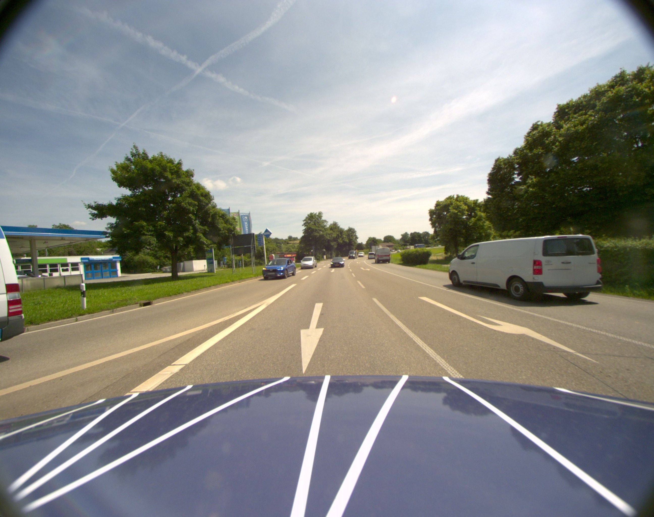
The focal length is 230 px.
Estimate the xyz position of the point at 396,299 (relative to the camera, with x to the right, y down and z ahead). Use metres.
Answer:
(2.52, 1.42, 8.45)

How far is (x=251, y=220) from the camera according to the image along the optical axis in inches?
1558

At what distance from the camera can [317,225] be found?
6654 centimetres

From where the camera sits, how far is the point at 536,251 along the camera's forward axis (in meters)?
6.24

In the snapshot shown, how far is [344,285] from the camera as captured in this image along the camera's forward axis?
13262 mm

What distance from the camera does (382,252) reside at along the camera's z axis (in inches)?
1407

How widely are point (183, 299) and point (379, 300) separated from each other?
31.8 feet

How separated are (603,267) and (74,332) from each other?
45.8 feet

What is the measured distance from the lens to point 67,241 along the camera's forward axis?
23658 mm

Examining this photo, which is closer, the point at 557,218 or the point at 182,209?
the point at 557,218

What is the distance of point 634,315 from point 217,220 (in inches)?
1018

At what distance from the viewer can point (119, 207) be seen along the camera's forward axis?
18.3 meters

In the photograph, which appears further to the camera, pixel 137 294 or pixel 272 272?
pixel 272 272

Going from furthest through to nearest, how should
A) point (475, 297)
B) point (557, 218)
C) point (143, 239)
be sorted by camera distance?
point (143, 239) → point (557, 218) → point (475, 297)

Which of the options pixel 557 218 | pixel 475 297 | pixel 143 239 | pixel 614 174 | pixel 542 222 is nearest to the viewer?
pixel 475 297

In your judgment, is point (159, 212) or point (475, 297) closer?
point (475, 297)

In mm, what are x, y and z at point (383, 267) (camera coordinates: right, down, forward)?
(6352, 792, 26452)

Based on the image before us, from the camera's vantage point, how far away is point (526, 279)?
642 cm

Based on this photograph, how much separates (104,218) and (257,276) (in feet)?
45.0

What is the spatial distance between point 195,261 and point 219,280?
125 feet

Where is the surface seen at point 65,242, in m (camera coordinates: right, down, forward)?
(-28.44, -2.00, 24.85)

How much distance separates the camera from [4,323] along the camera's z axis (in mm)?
4037

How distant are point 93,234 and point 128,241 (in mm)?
8787
